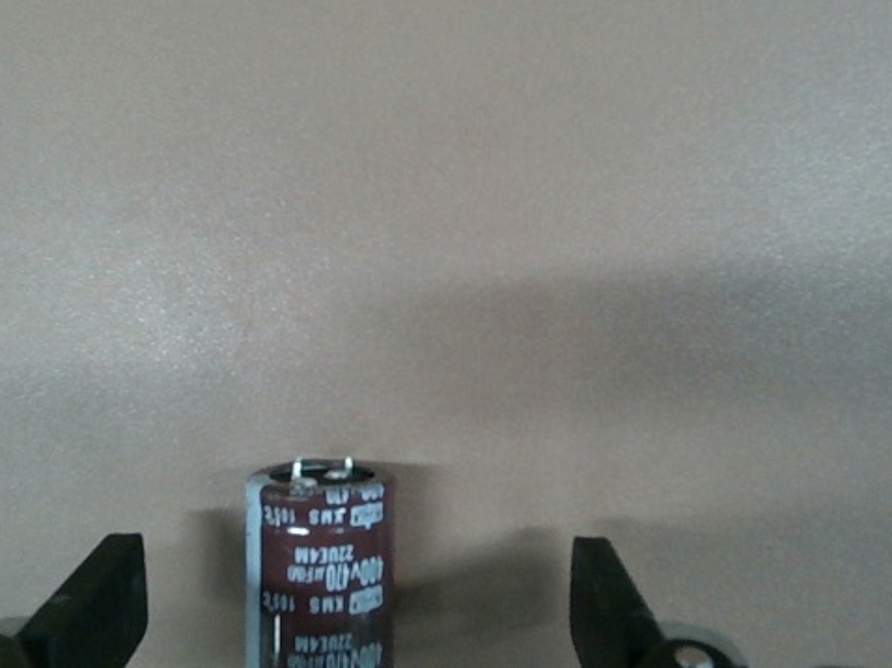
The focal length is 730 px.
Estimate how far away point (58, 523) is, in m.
0.169
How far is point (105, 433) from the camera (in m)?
0.169
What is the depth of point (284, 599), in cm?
13.4
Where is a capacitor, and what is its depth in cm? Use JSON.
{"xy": [320, 514], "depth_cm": 13.3}
